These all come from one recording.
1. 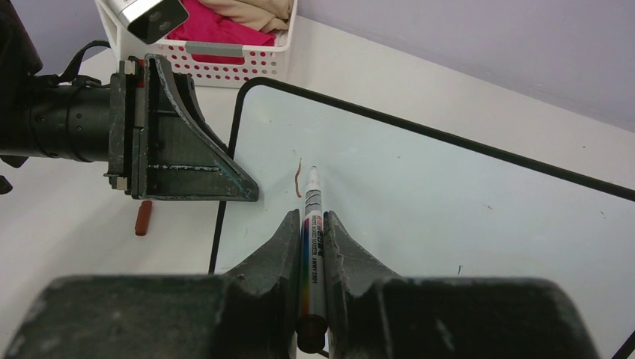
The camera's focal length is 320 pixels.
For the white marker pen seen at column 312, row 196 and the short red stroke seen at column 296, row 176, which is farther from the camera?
the short red stroke
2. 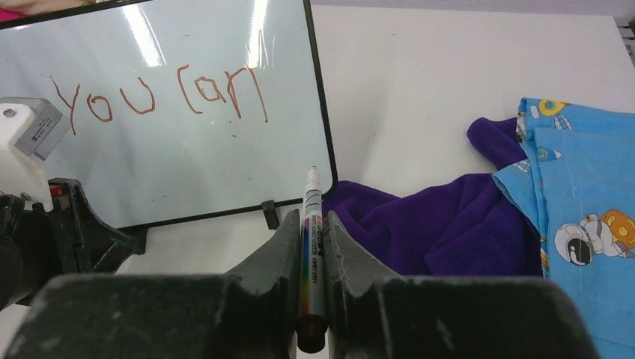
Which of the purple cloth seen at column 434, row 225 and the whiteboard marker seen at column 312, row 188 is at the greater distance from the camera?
the purple cloth
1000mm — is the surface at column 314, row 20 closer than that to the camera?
yes
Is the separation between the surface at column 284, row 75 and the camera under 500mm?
yes
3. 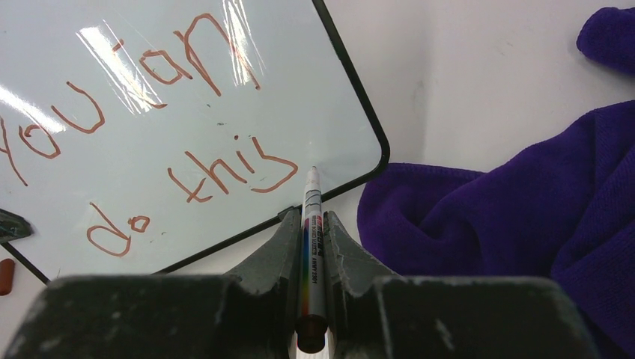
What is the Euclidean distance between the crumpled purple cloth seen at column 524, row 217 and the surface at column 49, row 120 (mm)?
300mm
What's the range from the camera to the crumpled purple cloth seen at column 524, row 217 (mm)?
180mm
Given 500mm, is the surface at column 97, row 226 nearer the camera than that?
yes
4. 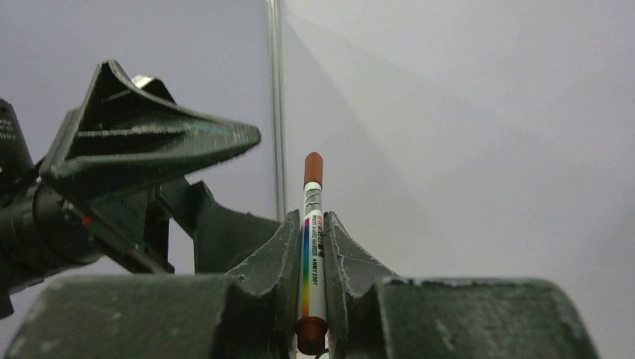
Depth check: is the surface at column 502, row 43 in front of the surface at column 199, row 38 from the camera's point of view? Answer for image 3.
no
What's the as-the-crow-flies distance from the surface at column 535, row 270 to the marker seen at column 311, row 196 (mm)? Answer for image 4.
691mm
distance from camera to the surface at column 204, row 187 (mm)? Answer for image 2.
314mm
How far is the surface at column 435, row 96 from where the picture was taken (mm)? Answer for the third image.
270mm
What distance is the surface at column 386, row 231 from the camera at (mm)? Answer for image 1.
230mm
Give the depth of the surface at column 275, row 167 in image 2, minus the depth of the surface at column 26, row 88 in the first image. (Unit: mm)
85mm
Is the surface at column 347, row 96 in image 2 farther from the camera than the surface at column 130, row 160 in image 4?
yes
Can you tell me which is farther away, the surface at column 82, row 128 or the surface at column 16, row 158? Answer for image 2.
the surface at column 82, row 128
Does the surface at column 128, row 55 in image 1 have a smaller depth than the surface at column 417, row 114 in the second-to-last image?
yes
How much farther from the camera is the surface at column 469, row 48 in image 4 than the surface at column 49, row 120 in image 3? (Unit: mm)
477mm
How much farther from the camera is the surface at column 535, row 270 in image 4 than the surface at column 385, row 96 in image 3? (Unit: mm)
367mm
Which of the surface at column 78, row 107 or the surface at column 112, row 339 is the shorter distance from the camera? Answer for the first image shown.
the surface at column 112, row 339
